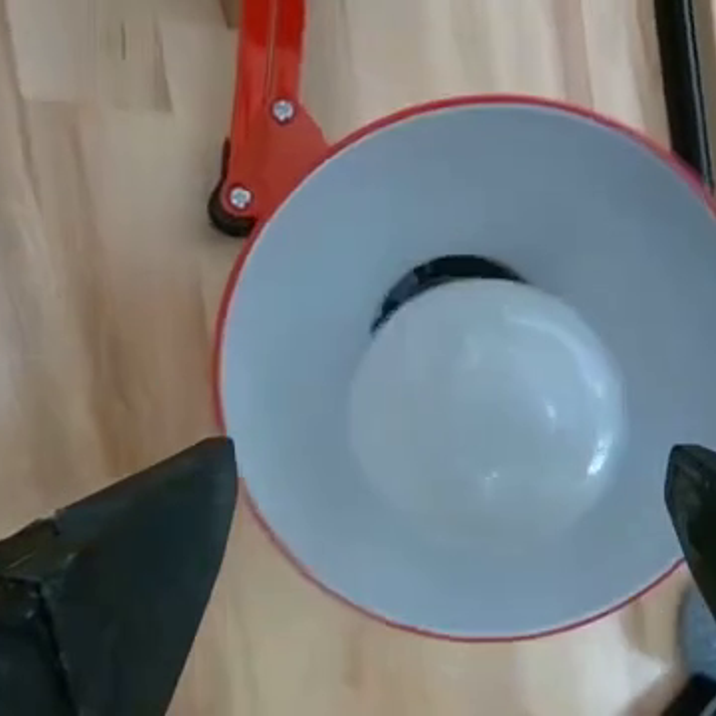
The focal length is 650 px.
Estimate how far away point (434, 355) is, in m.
0.15
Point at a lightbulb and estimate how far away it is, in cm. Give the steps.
Location: (490, 406)
Edges: (429, 529), (547, 294)
Span in the image = √((547 − 429)² + (529 − 294)²) = 263 px
True span ≈ 6.4 cm
Depth = focal length × true span / span in the image = 650 × 6.4 / 263 = 15.8 cm
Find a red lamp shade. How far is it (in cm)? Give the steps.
Location: (295, 317)
Edges: (453, 639), (517, 96)
Span in the image = √((517 − 453)² + (639 − 96)²) = 547 px
True span ≈ 12.3 cm
Depth = focal length × true span / span in the image = 650 × 12.3 / 547 = 14.6 cm
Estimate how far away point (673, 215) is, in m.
0.15
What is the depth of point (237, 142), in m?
0.20
